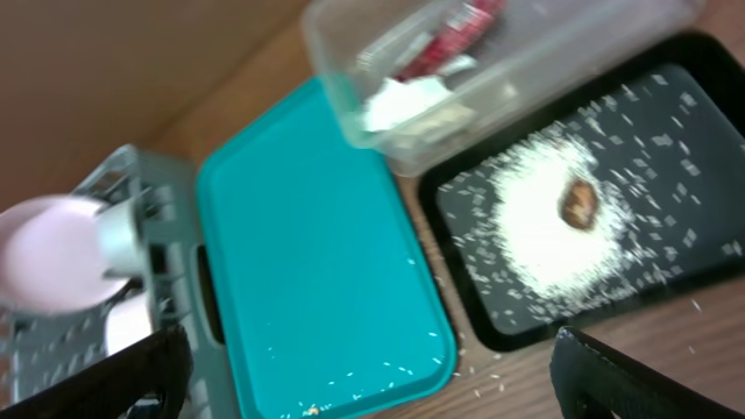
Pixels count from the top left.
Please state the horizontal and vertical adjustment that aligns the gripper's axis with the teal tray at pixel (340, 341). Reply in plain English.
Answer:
In the gripper's frame, pointing the fingers straight at the teal tray at pixel (340, 341) calls for a shift of 3.5 cm to the left and 25.3 cm down.
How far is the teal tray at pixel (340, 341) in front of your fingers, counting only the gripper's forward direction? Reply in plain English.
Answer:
The teal tray lies ahead of the gripper tips, along the gripper axis, by 26.4 cm.
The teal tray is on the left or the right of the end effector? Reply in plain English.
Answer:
Horizontally, the teal tray is offset from the gripper to the left.
